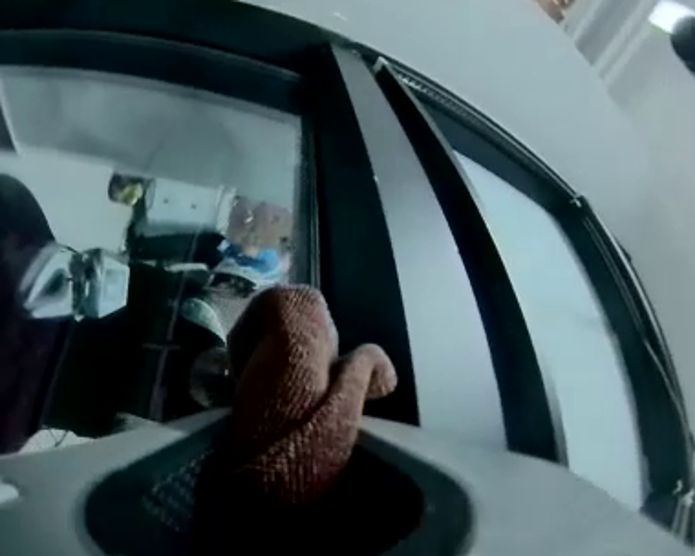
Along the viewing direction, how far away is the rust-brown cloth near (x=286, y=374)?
8.2 cm
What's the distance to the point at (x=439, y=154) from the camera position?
24.6 cm
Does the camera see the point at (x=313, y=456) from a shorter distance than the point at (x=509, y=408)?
yes
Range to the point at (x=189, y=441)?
6.5 cm
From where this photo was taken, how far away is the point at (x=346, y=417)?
8.1 cm
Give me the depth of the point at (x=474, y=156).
58.1 cm
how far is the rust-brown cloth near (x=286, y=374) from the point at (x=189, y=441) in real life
3.6 cm
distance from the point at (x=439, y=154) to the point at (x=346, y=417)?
24.3 cm
